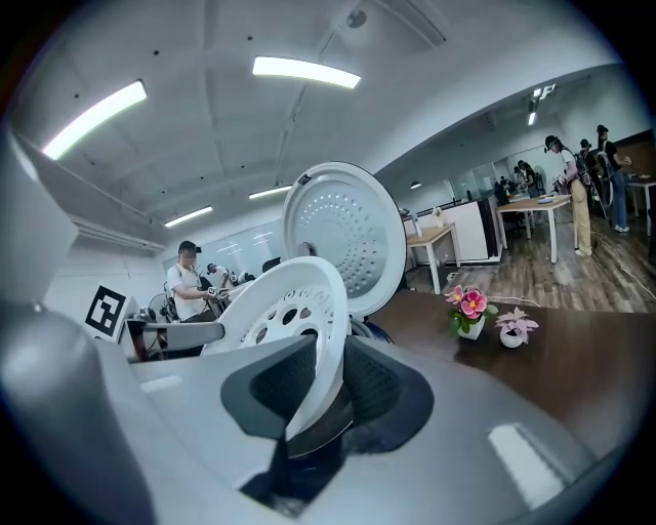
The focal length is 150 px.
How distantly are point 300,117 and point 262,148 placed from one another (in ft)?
3.818

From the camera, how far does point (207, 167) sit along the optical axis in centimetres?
269.9

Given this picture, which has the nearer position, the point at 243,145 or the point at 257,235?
the point at 243,145

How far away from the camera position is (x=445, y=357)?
0.293 meters

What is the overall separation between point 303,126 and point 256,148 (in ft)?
3.855

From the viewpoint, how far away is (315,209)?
27.1 cm

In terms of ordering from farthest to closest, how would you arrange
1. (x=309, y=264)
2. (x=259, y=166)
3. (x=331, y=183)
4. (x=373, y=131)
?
(x=259, y=166) → (x=373, y=131) → (x=331, y=183) → (x=309, y=264)

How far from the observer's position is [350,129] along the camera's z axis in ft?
9.298

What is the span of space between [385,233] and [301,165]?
5.084m

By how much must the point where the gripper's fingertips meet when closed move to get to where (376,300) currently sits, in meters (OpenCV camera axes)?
(0.075, 0.009, 0.117)

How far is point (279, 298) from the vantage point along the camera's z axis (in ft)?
0.633

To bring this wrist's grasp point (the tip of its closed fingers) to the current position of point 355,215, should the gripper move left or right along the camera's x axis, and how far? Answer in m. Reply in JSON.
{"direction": "right", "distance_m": 0.042}

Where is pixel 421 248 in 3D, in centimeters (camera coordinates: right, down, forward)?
(168.6, -20.7, 264.2)

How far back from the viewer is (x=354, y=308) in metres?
0.256

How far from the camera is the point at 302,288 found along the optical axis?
176mm

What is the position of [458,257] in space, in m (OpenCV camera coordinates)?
(2.056, -0.030, 2.088)

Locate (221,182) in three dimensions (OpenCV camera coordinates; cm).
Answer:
(-297.7, -212.3, 345.6)

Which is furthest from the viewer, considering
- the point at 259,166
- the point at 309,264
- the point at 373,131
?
the point at 259,166

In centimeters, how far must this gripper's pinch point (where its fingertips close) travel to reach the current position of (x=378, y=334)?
12.5

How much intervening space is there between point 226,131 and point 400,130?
3.165 m

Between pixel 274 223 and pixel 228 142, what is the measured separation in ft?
9.171

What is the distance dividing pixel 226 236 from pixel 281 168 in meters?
2.681

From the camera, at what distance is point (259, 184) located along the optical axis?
4.437m

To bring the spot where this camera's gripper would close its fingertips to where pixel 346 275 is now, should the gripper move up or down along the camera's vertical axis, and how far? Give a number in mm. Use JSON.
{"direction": "up", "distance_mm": 27}

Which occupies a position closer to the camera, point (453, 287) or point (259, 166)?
point (453, 287)

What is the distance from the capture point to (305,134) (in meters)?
3.021

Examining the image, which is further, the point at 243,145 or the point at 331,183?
the point at 243,145
